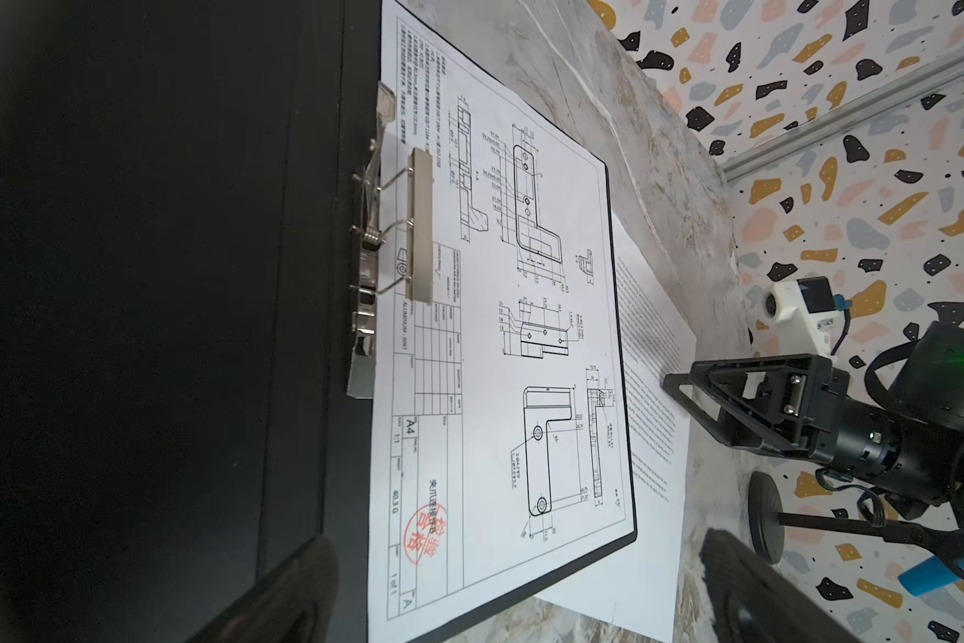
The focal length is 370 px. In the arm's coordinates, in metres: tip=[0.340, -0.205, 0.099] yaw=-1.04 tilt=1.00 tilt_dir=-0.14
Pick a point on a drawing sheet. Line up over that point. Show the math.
Drawing sheet: at (500, 450)
Going straight down, the gripper lands at: (370, 519)
Gap right in the image ≈ 0.071 m
Gap up in the image ≈ 0.026 m
Image right, in the arm's axes = (cos(yaw), sin(yaw)) = (cos(-1.04), sin(-1.04)) = (0.506, -0.862)
Image up, in the arm's axes = (-sin(yaw), cos(yaw)) = (0.862, 0.506)
Move = gap right × image right + gap up × image up = 0.071 × (0.506, -0.862) + 0.026 × (0.862, 0.506) = (0.058, -0.048) m
Target = tip + move = (0.340, -0.205) + (0.058, -0.048) = (0.398, -0.253) m
Length of the move = √(0.058² + (-0.048)²) = 0.075 m
Lined up before moving (within 0.02 m)? 0.075 ≥ 0.02, so no
